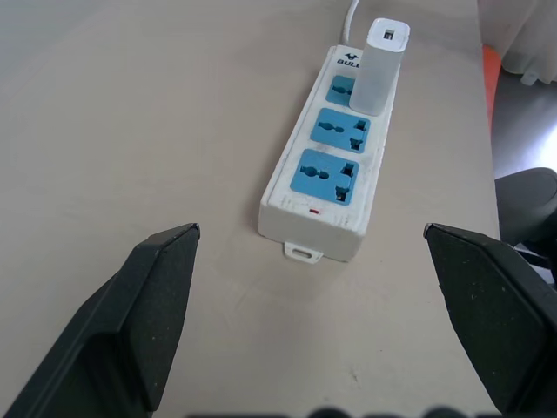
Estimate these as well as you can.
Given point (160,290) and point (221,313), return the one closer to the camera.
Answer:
point (160,290)
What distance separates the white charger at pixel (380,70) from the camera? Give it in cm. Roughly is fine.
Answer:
roughly 20 cm
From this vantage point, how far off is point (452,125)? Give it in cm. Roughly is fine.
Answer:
roughly 29 cm
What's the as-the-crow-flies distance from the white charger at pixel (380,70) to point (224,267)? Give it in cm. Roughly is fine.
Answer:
roughly 15 cm
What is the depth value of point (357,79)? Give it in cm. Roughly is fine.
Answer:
roughly 21 cm
